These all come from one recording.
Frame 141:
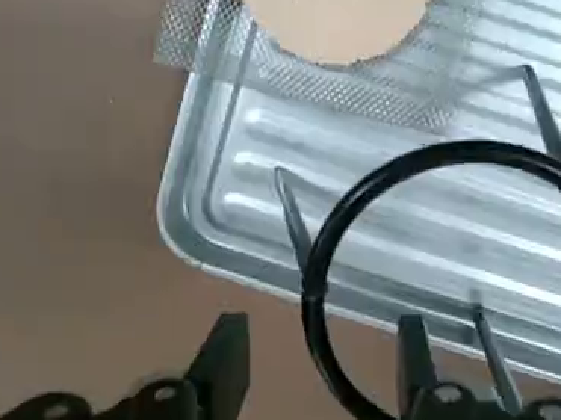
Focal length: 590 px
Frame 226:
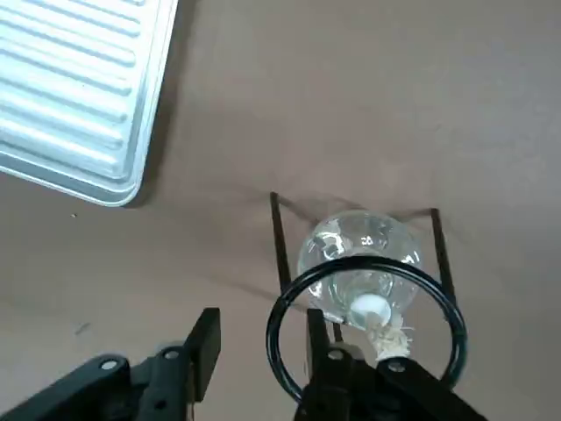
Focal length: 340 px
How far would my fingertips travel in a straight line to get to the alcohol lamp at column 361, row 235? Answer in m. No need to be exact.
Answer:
0.09 metres
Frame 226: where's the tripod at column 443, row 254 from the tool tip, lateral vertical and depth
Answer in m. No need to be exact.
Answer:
0.12 metres right / 0.01 metres up / 0.09 metres forward
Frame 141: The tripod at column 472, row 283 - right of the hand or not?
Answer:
yep
